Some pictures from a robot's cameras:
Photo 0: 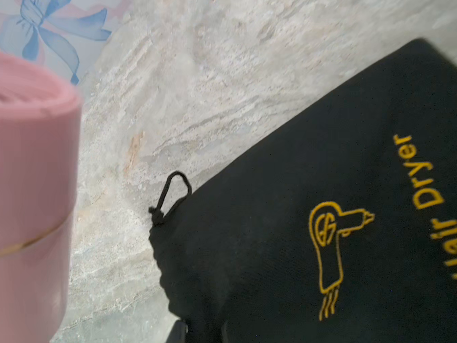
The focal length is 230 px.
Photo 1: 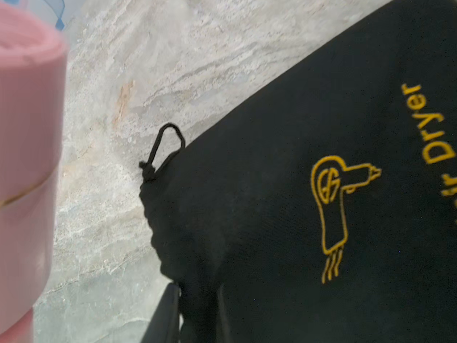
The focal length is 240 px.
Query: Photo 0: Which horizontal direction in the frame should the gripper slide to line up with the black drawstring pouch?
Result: Right.
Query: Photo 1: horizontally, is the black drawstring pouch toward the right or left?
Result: Right.
